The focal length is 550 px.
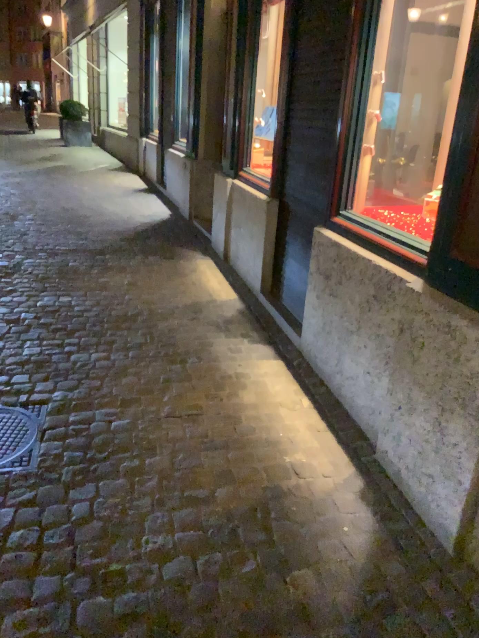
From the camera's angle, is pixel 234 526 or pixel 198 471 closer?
pixel 234 526

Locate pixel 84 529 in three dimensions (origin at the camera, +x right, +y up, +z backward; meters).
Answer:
(-0.52, -0.71, -1.86)

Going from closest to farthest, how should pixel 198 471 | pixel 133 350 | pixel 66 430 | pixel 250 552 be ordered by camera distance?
pixel 250 552 → pixel 198 471 → pixel 66 430 → pixel 133 350

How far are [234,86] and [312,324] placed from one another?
2584mm

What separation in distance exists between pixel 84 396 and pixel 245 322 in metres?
1.35

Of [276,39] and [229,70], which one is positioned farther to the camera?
[229,70]

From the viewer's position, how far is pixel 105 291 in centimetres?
407

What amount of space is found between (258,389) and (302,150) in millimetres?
1583

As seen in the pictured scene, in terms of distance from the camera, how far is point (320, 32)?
3.00 m

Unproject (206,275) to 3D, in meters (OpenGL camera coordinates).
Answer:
(-0.28, 0.36, -4.59)

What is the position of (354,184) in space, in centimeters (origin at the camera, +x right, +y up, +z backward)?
(60, 70, -287)

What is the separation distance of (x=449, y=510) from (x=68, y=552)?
4.07 ft

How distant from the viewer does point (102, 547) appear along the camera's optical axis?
1788mm

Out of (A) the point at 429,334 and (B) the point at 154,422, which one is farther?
(B) the point at 154,422

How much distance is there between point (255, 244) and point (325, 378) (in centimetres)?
162

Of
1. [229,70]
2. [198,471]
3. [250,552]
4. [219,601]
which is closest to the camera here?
[219,601]

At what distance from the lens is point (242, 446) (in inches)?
92.8

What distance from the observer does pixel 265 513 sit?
6.47ft

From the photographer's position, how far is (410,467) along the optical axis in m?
2.05

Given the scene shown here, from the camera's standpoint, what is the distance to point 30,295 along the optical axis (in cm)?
389

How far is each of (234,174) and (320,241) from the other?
210 cm

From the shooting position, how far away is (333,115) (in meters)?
2.96

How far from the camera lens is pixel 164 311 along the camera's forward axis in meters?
3.76
